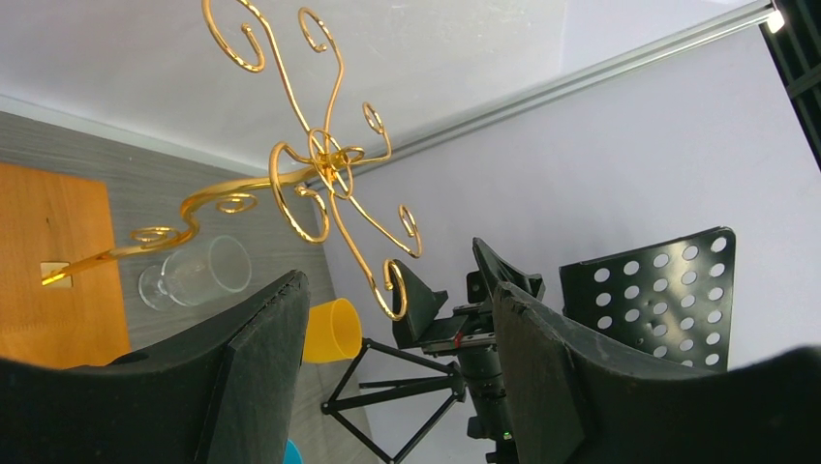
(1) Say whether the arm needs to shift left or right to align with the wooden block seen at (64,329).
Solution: left
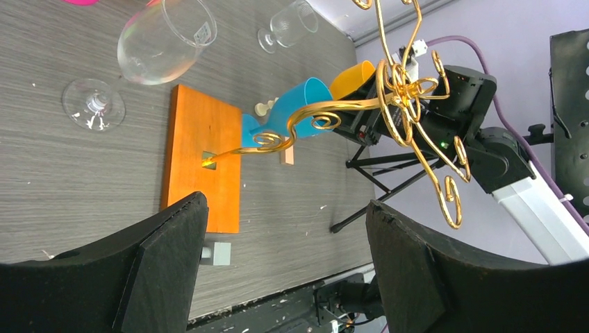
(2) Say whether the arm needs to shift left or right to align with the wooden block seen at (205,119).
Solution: left
